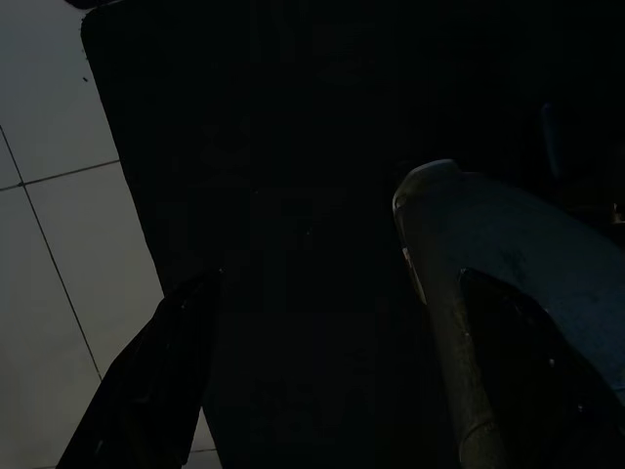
Please compute the straight-line distance between the spot at pixel (x=231, y=162) and the spot at pixel (x=301, y=84).
Options: 2.8 inches | 5.8 inches
-> 5.8 inches
Please compute the straight-line distance between the spot at pixel (x=122, y=236) and the spot at pixel (x=107, y=325).
Options: 10.5 inches | 7.0 inches
-> 7.0 inches
Please compute the straight-line distance between the spot at pixel (x=108, y=92) and the spot at pixel (x=349, y=173).
Options: 6.9 inches | 31.8 inches | 14.8 inches
-> 14.8 inches
Tell me the distance from the camera to the spot at pixel (x=122, y=236).
Options: 25.5 inches | 6.7 inches | 16.3 inches | 10.4 inches
-> 25.5 inches
What depth would a depth sensor at the camera report for the spot at pixel (x=231, y=162)?
Options: 22.6 inches | 42.1 inches | 12.1 inches
-> 22.6 inches
If I'm looking through this camera, how far away is the spot at pixel (x=349, y=173)?
Options: 22.0 inches | 45.7 inches | 94.7 inches
-> 22.0 inches
depth from camera for the spot at pixel (x=108, y=92)
Options: 38.6 inches | 22.6 inches
-> 22.6 inches
